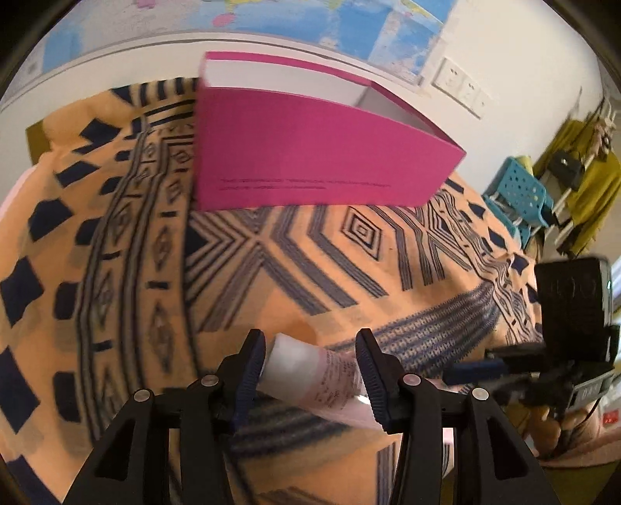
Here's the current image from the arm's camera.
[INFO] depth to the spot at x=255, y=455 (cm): 10
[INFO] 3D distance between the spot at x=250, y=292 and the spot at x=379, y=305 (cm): 10
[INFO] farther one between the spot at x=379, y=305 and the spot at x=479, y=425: spot at x=379, y=305
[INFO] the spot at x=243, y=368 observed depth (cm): 8
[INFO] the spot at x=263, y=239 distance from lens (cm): 18
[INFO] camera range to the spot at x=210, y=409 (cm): 6
